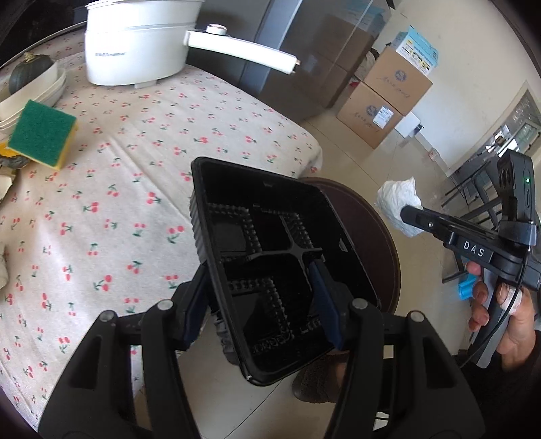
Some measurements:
The black plastic food tray at 277,257 closer than point 355,220? True or false?

True

How far apart, point to point, are the round dark brown trash bin at 379,236 and the cherry-print cloth at 118,176? Answer in a sentence.

Taking depth into account, the round dark brown trash bin at 379,236 and the cherry-print cloth at 118,176 are 39.7 centimeters apart.

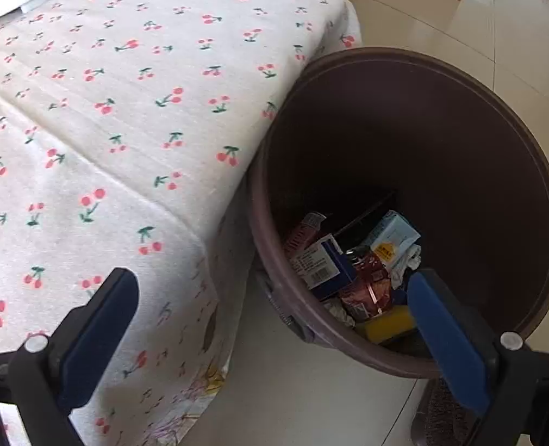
Point 445,220 closer than the table at 96,109? True or false?

False

How far apart, point to point, are point 272,76 and the table at 96,109? Answer in a sentence.

Taking depth into account, point 272,76 and the table at 96,109 are 10.8 centimeters apart.

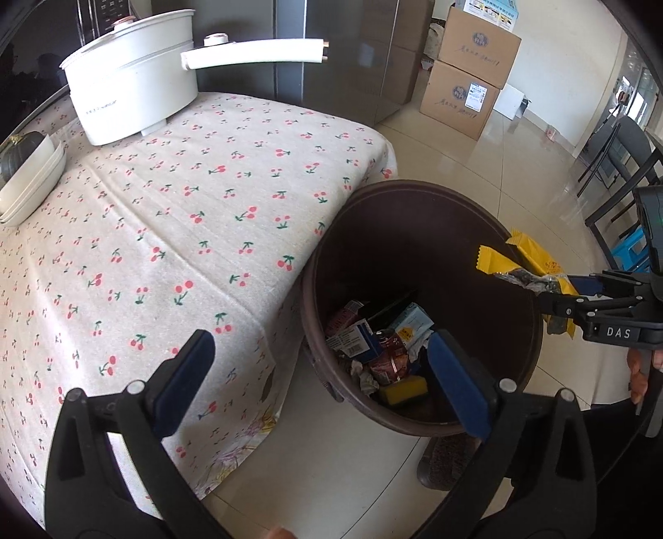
The cherry-print cloth at 166,216 closer than the yellow sponge at 404,391? True or false?

True

How far apart, point to point, are the round dark brown trash bin at 419,207 and point 262,417? Answer in a sentence.

Taking depth into account, the round dark brown trash bin at 419,207 and point 262,417 are 30.4 centimeters apart.

